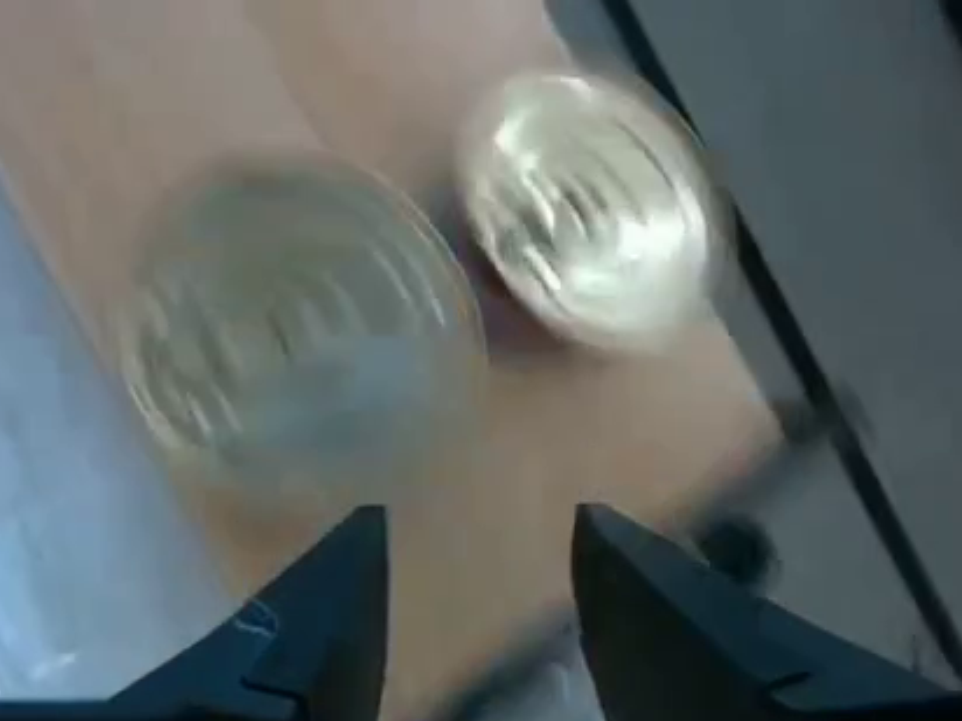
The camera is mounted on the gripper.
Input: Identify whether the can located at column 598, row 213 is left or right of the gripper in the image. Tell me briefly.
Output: Right, I think.
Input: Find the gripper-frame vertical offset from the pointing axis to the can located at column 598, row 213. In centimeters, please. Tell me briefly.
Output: Estimate: 3.4 cm up.
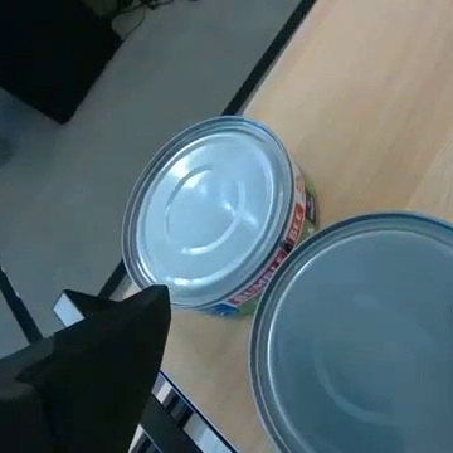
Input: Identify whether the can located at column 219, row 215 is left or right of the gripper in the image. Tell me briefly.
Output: Left, I think.
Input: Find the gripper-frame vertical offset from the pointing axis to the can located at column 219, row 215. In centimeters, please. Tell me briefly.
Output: Estimate: 0.8 cm up.
